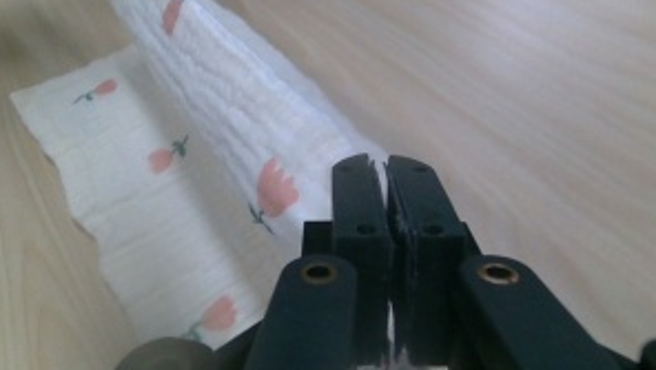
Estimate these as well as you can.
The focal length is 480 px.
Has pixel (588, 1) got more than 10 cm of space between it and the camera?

yep

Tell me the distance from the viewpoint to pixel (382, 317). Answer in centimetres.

From where the picture was taken, pixel (382, 317) is about 8 cm away.

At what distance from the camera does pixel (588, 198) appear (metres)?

Seen from the camera, pixel (588, 198) lies at a depth of 0.21 m.

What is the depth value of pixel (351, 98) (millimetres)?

From where the picture was taken, pixel (351, 98) is about 274 mm away.

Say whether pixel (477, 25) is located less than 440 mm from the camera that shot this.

yep

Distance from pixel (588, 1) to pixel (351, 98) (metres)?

Pixel (351, 98) and pixel (588, 1) sit about 0.17 m from each other.

